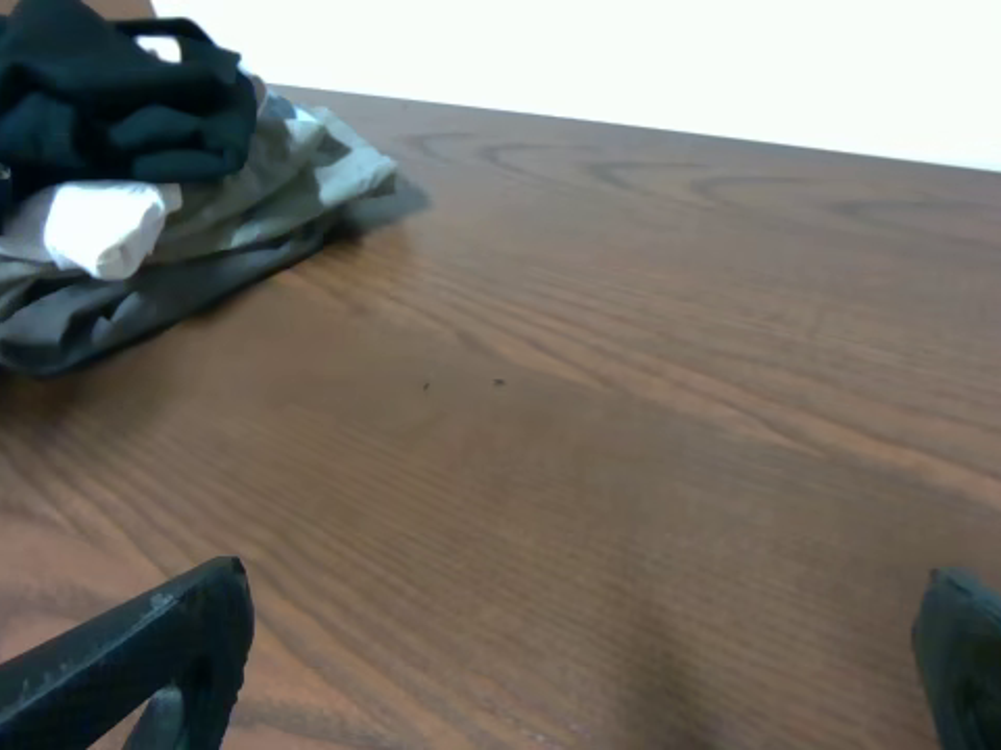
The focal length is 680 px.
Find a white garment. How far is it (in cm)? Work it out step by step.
Pixel: (86, 226)
Endpoints: (52, 186), (52, 261)
Size in pixels = 261 - 186 = 75 px
True size ≈ 4.0 cm
Distance from the camera = focal length · true size / size in pixels = 680 · 4.0 / 75 = 36.3 cm
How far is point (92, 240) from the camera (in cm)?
35.3
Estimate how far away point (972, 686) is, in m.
0.08
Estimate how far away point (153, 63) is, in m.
0.39
